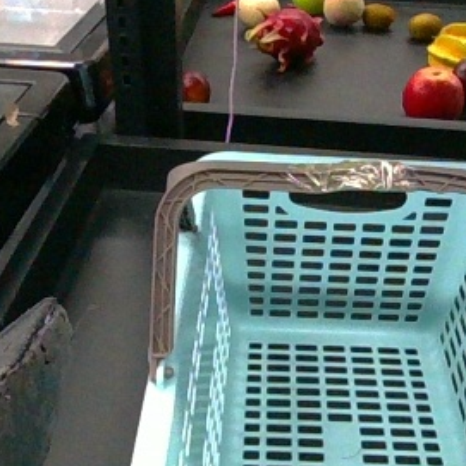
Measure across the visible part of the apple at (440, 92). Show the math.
Real size ≈ 9.4 cm
Edges: (403, 90), (463, 94)
Size in the image = sqrt((463 - 403)^2 + (94 - 90)^2) = 60 px
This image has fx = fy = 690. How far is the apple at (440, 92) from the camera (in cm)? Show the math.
Distance = focal length * real size / size in the image = 690 * 9.4 / 60 = 108.1 cm
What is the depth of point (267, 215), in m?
0.653
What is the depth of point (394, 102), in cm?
116.8
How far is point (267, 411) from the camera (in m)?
0.629
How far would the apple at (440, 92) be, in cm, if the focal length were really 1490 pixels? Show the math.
Distance = focal length * real size / size in the image = 1490 * 9.4 / 60 = 233.4 cm
